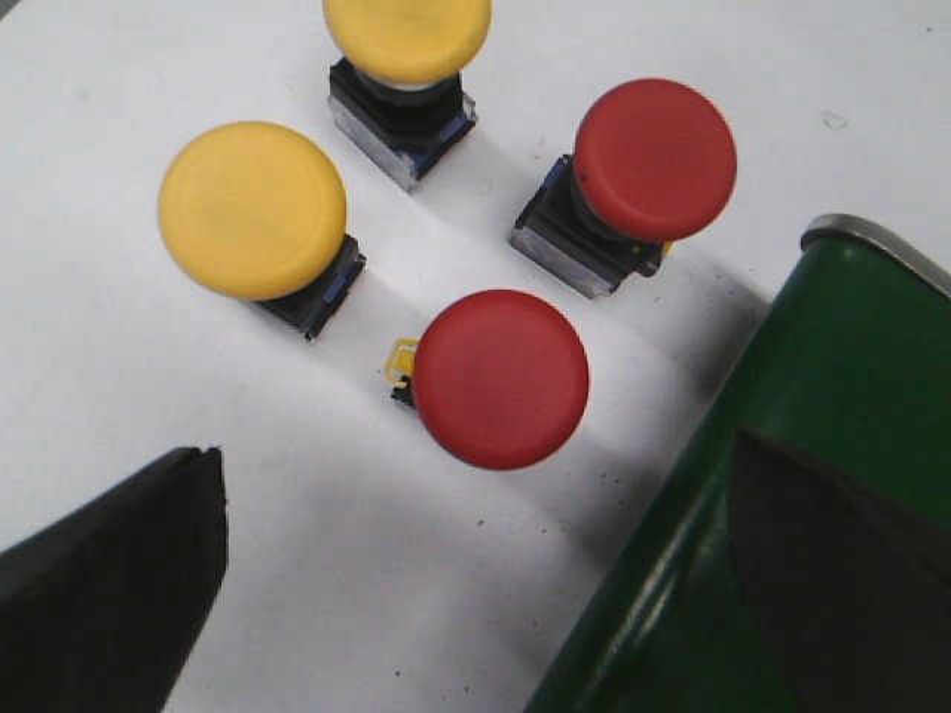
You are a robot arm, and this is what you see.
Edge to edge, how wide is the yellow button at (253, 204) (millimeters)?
38 millimeters
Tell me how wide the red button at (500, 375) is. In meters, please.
0.038 meters
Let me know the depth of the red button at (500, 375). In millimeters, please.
154 millimeters
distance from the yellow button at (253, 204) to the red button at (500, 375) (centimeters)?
6.3 centimeters
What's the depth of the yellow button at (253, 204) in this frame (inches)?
6.0 inches
